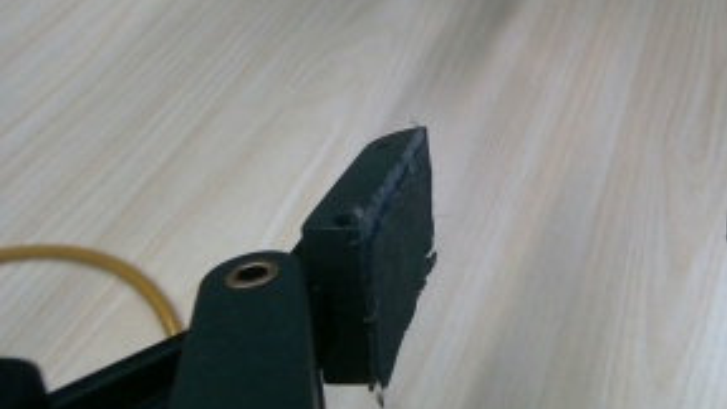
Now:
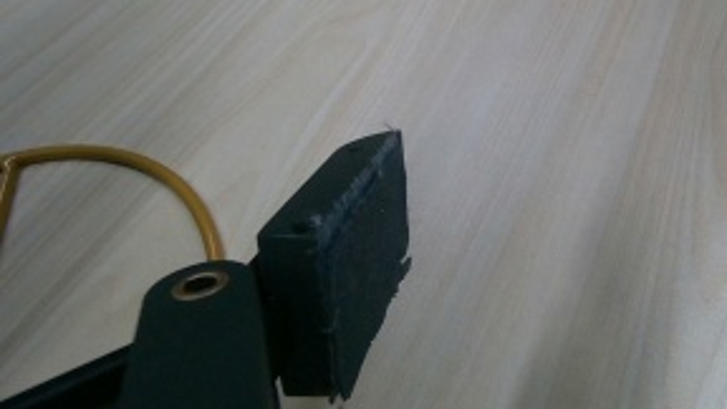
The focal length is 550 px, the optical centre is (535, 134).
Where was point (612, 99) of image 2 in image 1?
[570, 183]
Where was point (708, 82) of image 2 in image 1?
[660, 162]
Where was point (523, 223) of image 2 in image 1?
[487, 314]
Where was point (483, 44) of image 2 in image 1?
[446, 127]
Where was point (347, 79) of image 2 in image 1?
[312, 167]
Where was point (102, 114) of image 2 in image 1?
[61, 210]
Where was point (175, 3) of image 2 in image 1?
[137, 87]
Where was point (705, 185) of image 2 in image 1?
[659, 269]
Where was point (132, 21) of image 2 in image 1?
[92, 107]
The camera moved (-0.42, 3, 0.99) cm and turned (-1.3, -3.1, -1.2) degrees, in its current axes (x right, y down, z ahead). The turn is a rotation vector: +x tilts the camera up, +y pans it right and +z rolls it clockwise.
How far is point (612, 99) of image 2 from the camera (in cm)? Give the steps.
Same point in image 1: (570, 183)
Lens distortion: small
Without the rotation = (570, 183) rotated by (1.3, 3.1, 1.2) degrees = (599, 172)
Parallax in y = 172 − 99 = 73 px
Pixels from centre = 172 − 134 = 38 px
Depth = (focal length × move down − pixels from centre × move ahead) ÷ parallax = (550 × 3 − 38 × 0.99) ÷ 73 = (1650 − 37.62) ÷ 73 = 1612.38 ÷ 73 = 22.1 cm
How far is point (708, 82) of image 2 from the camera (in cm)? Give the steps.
Same point in image 1: (660, 162)
Lens distortion: small
Without the rotation = (660, 162) rotated by (1.3, 3.1, 1.2) degrees = (691, 153)
Parallax in y = 153 − 82 = 71 px
Pixels from centre = 153 − 134 = 19 px
Depth = (focal length × move down − pixels from centre × move ahead) ÷ parallax = (550 × 3 − 19 × 0.99) ÷ 71 = (1650 − 18.81) ÷ 71 = 1631.19 ÷ 71 = 23.0 cm
